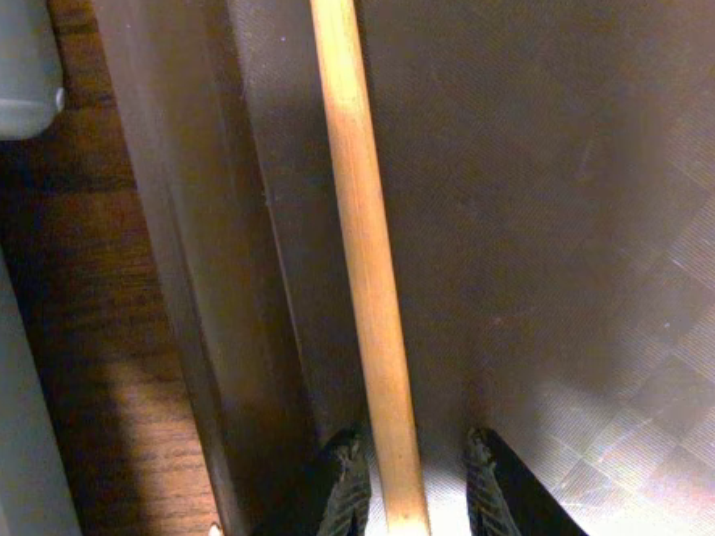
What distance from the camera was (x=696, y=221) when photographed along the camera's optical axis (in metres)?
0.081

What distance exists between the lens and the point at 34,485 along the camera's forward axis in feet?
0.307

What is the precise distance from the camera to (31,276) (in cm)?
10.0

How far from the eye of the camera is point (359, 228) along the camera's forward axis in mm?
85

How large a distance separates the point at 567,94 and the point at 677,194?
2.4cm

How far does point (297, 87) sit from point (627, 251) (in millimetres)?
61

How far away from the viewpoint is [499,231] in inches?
3.40

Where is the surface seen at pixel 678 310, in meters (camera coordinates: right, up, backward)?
(0.054, -0.007, -0.084)

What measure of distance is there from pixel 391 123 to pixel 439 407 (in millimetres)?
50

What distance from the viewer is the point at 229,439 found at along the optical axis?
0.282 ft

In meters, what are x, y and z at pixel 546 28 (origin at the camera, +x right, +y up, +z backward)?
(0.029, 0.037, -0.079)

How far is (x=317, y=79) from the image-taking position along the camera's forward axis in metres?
0.087

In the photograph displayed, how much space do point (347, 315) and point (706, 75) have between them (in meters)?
0.070

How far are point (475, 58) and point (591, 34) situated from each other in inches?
0.72

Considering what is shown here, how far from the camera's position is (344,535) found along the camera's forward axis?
78mm

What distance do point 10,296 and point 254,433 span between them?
0.051m

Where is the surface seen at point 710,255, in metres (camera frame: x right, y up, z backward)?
(0.059, 0.002, -0.081)

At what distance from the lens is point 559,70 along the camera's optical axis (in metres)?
0.080
